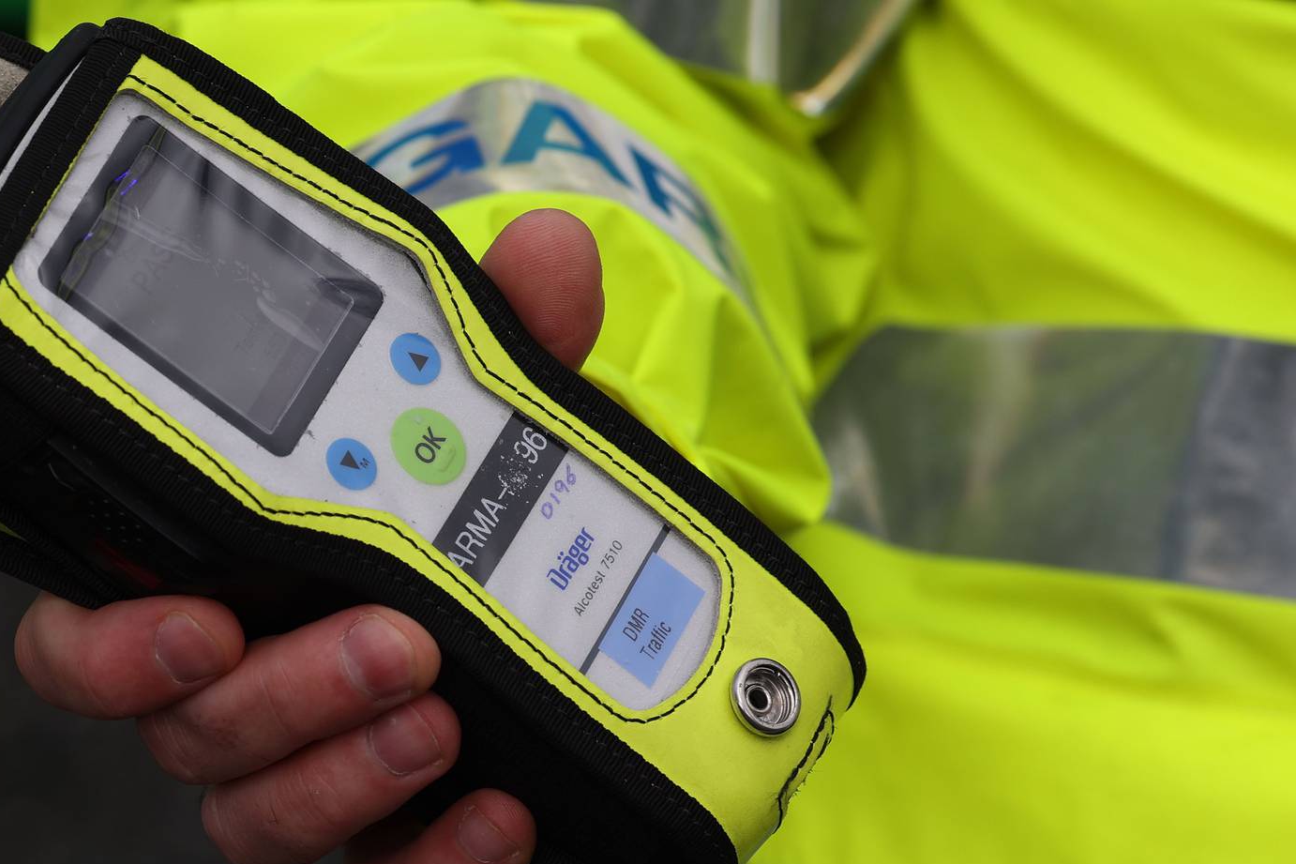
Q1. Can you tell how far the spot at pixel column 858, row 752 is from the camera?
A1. around 462 millimetres

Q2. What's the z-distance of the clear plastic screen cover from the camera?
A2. around 392 millimetres

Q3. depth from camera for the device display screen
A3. around 391 millimetres

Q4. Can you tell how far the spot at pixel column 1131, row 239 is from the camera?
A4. around 464 millimetres

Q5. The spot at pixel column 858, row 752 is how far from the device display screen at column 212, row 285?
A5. around 181 millimetres

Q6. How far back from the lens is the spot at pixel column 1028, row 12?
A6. around 479 millimetres

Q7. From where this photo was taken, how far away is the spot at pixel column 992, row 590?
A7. around 463 millimetres

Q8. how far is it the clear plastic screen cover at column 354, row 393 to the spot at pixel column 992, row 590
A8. around 161 millimetres

